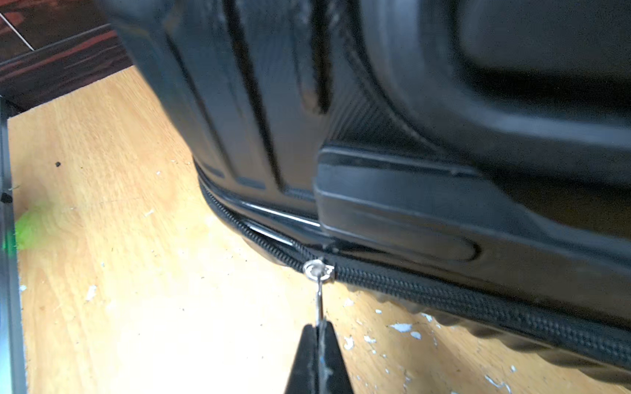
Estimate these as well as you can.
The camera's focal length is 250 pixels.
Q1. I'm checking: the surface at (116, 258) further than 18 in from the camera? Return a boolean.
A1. False

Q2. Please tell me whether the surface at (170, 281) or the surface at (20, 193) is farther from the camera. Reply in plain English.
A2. Measured from the camera, the farther of the surface at (170, 281) and the surface at (20, 193) is the surface at (20, 193).

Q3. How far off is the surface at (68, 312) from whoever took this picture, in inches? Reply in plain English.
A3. Looking through the camera, the surface at (68, 312) is about 7.7 in away.

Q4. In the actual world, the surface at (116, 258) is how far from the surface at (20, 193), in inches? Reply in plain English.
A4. The surface at (116, 258) and the surface at (20, 193) sit about 6.5 in from each other.

